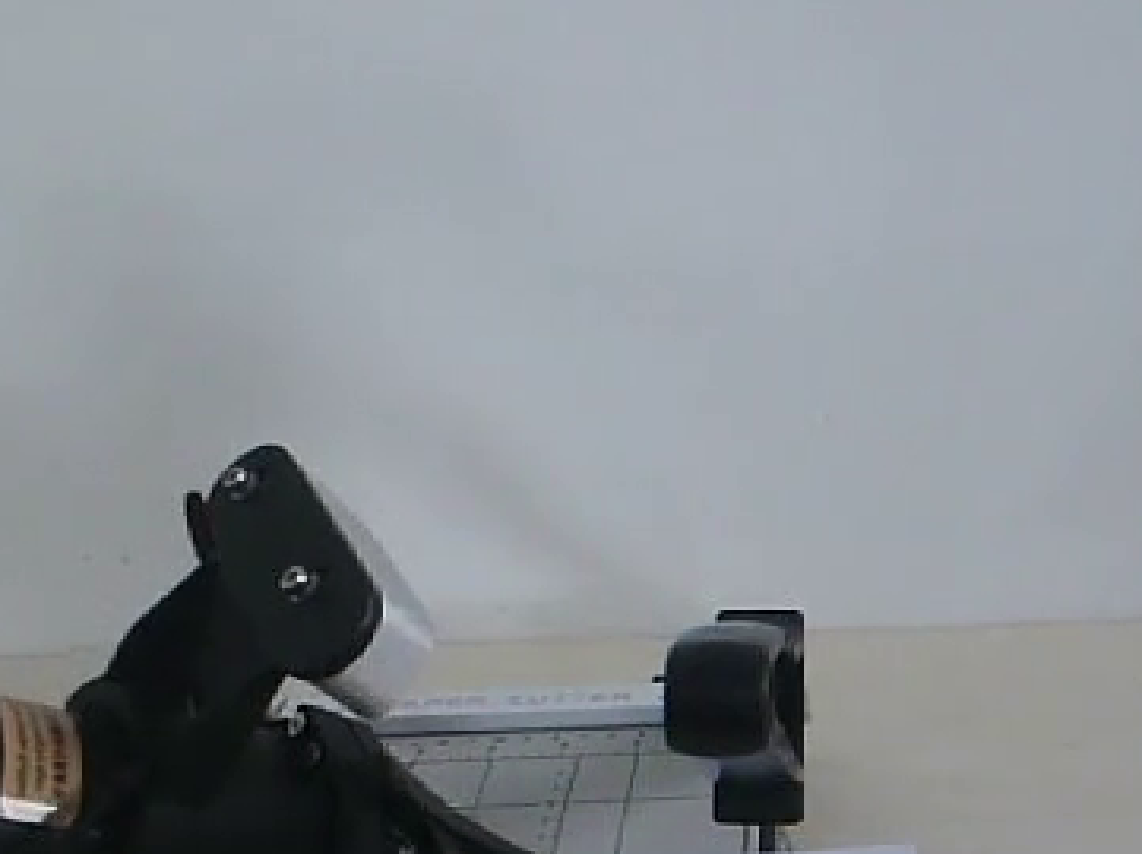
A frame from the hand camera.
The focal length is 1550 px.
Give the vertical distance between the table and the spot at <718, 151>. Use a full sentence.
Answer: Measured up from the table, the spot at <718, 151> is at 209 mm.
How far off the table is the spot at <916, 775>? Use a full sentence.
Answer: Measured up from the table, the spot at <916, 775> is at 0 mm.
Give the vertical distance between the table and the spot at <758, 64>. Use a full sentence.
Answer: The spot at <758, 64> is 240 mm above the table.
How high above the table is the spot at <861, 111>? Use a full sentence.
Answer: Measured up from the table, the spot at <861, 111> is at 221 mm.
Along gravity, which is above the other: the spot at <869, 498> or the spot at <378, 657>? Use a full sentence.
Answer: The one that's higher is the spot at <378, 657>.
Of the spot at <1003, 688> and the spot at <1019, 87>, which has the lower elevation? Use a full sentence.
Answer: The one that's lower is the spot at <1003, 688>.
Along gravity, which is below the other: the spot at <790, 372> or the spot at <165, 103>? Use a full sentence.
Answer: Of the spot at <790, 372> and the spot at <165, 103>, the spot at <790, 372> is lower.
